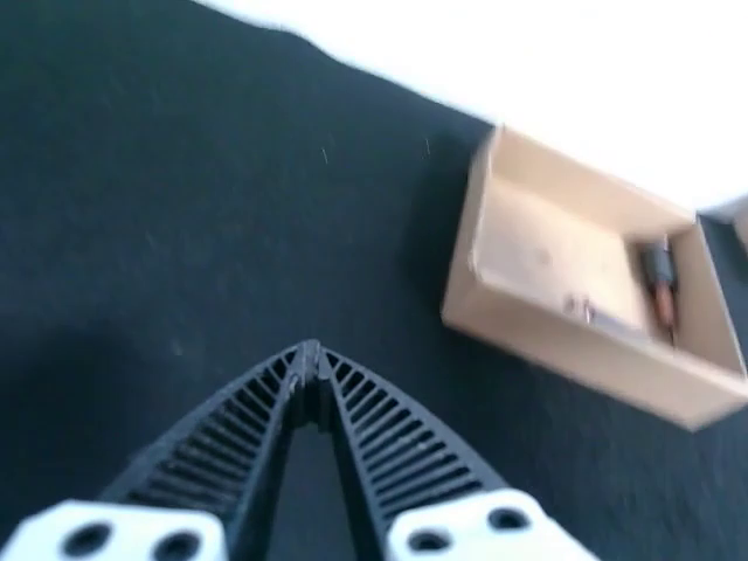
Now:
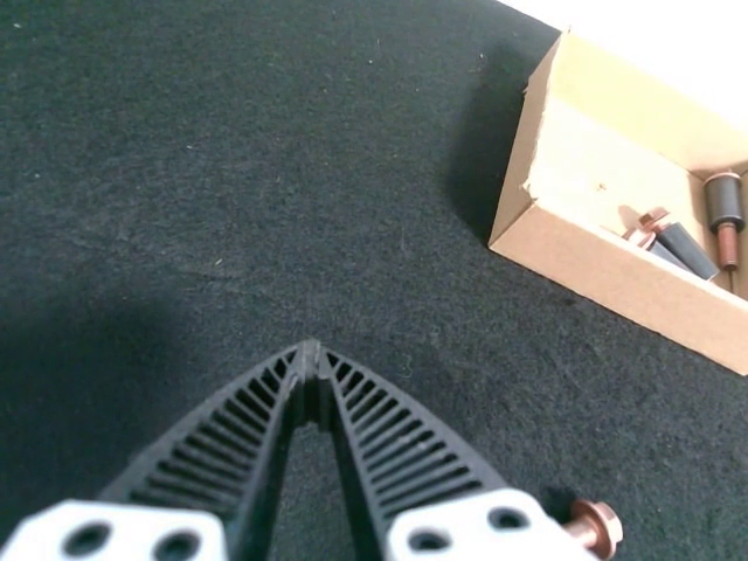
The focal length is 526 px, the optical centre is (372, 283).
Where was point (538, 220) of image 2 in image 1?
[484, 292]
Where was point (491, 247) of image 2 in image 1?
[444, 317]
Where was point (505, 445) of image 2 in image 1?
hidden
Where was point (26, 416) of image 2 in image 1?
out of view
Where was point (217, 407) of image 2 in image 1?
on the gripper
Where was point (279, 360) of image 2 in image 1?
on the gripper
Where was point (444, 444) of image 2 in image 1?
on the gripper
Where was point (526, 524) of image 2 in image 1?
on the gripper
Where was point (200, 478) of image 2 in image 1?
on the gripper
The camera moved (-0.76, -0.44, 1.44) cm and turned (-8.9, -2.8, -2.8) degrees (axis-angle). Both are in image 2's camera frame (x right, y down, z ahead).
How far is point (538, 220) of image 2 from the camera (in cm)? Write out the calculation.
Match in image 1: (484, 292)
Lens distortion: small
With the camera's turn undone = (484, 292) rotated by (8.9, 2.8, 2.8) degrees = (514, 216)
Disparity in x = 514 - 538 = -24 px
Pixels from centre = 514 - 372 = 142 px
Depth = (focal length * move right - pixels from centre * move ahead) / disparity = (526 * (-0.76) - 142 * 1.44) / (-24) = (-399.76 - 204.48) / (-24) = -604.24 / (-24) = 25.2 cm
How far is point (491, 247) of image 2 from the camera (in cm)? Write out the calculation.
Match in image 1: (444, 317)
Lens distortion: small
With the camera's turn undone = (444, 317) rotated by (8.9, 2.8, 2.8) degrees = (471, 239)
Disparity in x = 471 - 491 = -20 px
Pixels from centre = 471 - 372 = 99 px
Depth = (focal length * move right - pixels from centre * move ahead) / disparity = (526 * (-0.76) - 99 * 1.44) / (-20) = (-399.76 - 142.56) / (-20) = -542.32 / (-20) = 27.1 cm
